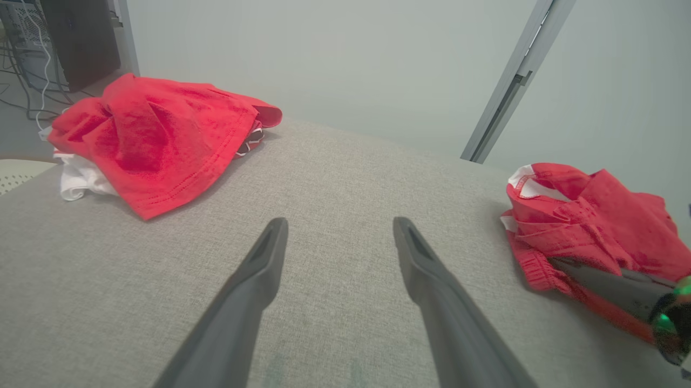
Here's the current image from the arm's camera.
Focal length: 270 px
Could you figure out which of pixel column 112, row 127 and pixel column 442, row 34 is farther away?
pixel column 442, row 34
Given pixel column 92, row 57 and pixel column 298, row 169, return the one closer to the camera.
pixel column 298, row 169
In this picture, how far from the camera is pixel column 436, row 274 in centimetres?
7.3
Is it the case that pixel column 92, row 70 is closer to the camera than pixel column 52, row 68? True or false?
False.
